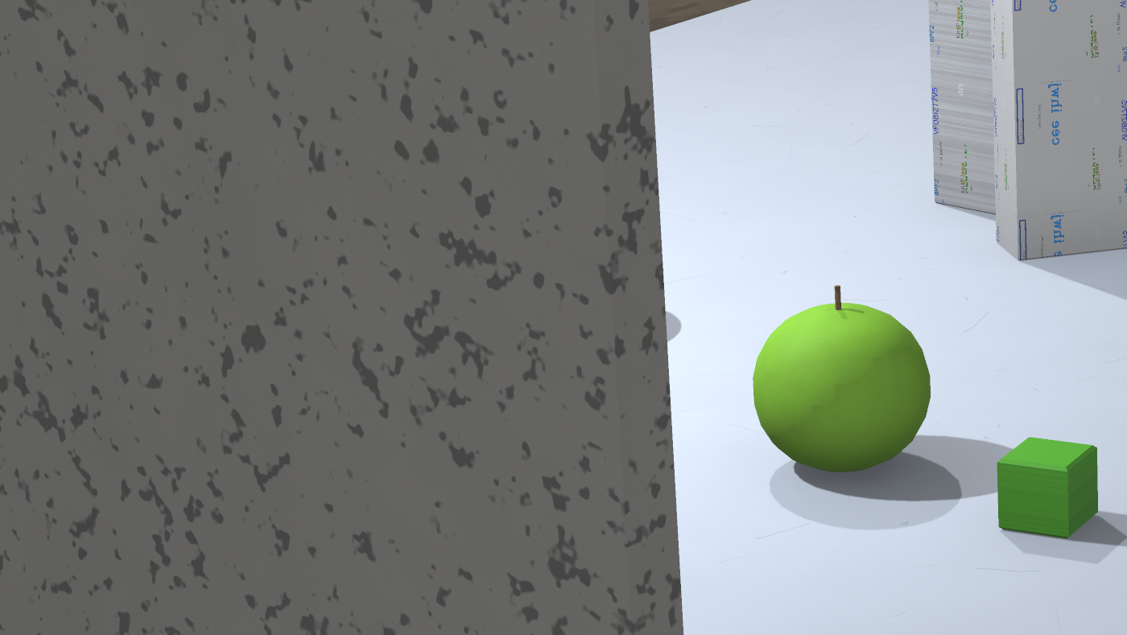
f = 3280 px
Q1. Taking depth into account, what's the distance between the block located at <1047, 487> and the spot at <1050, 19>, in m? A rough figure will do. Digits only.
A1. 0.4

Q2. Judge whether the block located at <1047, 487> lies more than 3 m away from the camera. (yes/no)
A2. no

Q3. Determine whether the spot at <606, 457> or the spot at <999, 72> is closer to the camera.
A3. spot at <606, 457>

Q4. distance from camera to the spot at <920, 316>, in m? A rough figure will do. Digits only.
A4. 1.6

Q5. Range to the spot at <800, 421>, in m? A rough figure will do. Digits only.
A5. 1.4

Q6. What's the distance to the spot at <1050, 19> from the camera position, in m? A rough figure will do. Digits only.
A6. 1.6

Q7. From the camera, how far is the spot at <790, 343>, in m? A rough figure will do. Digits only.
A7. 1.4

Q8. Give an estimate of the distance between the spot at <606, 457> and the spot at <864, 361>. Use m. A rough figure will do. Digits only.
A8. 0.6

